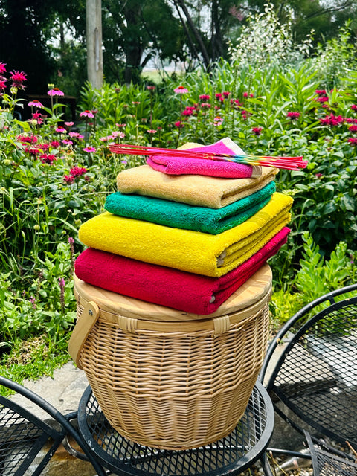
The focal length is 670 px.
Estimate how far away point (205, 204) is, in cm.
121.5
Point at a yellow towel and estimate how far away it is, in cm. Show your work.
Pixel: (187, 240)
Edge pixels: (82, 242), (287, 222)
Span in the image = √((287 − 82)² + (242 − 222)²) = 206 px
Actual span ≈ 38.2 cm
Distance from the camera = focal length × actual span / span in the image = 670 × 38.2 / 206 = 124.2 cm
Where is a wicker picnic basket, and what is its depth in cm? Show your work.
Pixel: (172, 363)
Edge pixels: (78, 364), (262, 358)
Span in the image = √((262 − 78)² + (364 − 358)²) = 184 px
Actual span ≈ 34.7 cm
Distance from the camera = focal length × actual span / span in the image = 670 × 34.7 / 184 = 126.4 cm
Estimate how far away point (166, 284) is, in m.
1.213
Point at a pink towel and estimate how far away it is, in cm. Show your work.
Pixel: (170, 279)
Edge pixels: (76, 276), (276, 252)
Span in the image = √((276 − 76)² + (276 − 252)²) = 201 px
Actual span ≈ 37.2 cm
Distance from the camera = focal length × actual span / span in the image = 670 × 37.2 / 201 = 124.0 cm
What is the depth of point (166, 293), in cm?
120.9
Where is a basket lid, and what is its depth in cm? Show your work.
Pixel: (169, 313)
Edge pixels: (79, 301), (268, 291)
Span in the image = √((268 − 79)² + (301 − 291)²) = 189 px
Actual span ≈ 35.5 cm
Distance from the camera = focal length × actual span / span in the image = 670 × 35.5 / 189 = 125.8 cm
